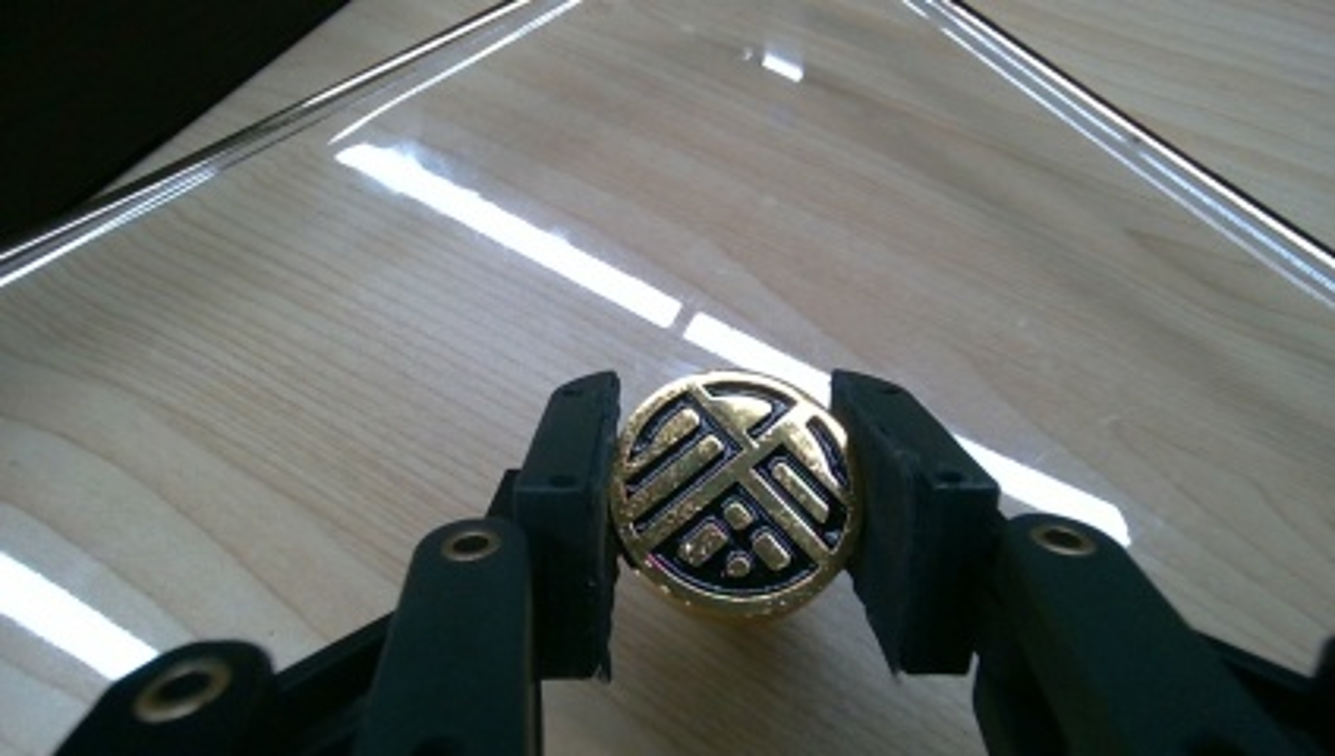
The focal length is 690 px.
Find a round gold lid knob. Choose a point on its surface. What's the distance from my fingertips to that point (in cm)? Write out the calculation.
Where the fingertips would meet: at (719, 430), depth ≈ 11.2 cm
Round gold lid knob: at (735, 502), depth ≈ 8.5 cm
Forward = object depth - fingertip depth = 8.5 - 11.2 = -2.7 cm
Right of the fingertips ≈ 0.0 cm
Down from the fingertips ≈ 0.7 cm
Total distance = sqrt(forward^2 + right^2 + down^2) = sqrt((-2.7)^2 + 0.0^2 + 0.7^2) = 2.8 cm
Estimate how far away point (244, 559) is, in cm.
12.3
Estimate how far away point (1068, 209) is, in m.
0.171
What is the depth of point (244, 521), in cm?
12.7
